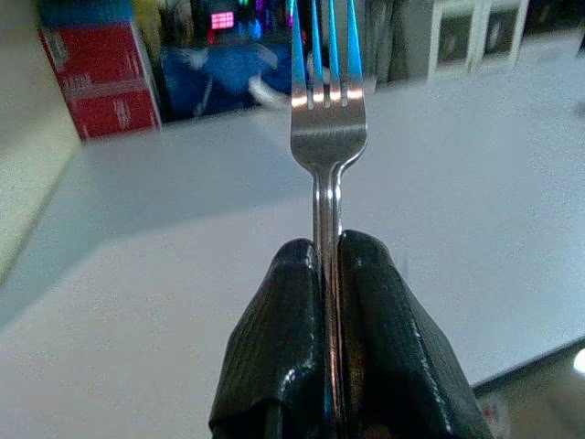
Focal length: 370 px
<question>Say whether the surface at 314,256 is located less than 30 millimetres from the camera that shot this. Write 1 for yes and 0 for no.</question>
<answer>0</answer>
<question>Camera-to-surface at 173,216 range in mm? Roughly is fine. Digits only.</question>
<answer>424</answer>
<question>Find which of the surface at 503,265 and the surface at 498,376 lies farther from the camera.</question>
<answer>surface at 503,265</answer>
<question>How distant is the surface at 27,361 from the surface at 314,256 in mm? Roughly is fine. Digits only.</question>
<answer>272</answer>
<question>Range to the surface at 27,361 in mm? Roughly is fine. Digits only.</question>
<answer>257</answer>
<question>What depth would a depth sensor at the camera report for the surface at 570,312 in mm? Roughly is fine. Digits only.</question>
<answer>247</answer>
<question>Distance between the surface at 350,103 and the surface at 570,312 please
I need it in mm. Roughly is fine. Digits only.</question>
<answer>229</answer>
